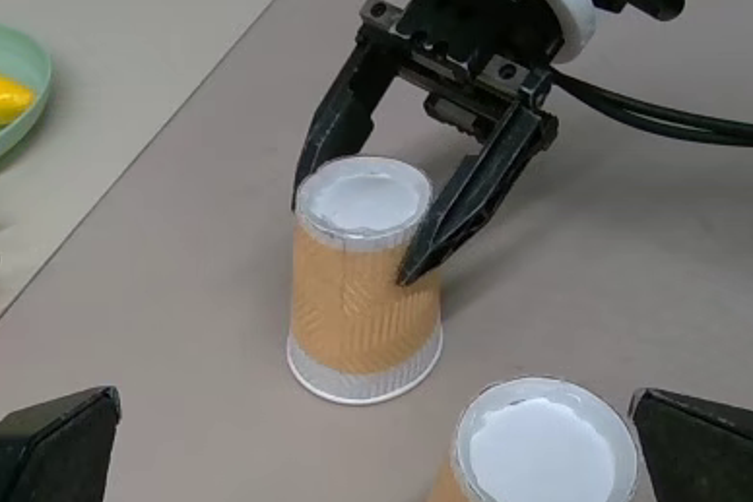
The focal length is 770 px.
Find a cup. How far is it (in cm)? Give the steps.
Location: (367, 334)
Endpoints: (364, 157), (364, 404)
Span in pixels = 404 − 157 = 247 px
Real span ≈ 10.1 cm
Depth = focal length × real span / span in pixels = 770 × 10.1 / 247 = 31.5 cm
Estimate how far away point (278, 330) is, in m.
0.360
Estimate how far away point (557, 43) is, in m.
0.290
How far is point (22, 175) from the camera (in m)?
0.456
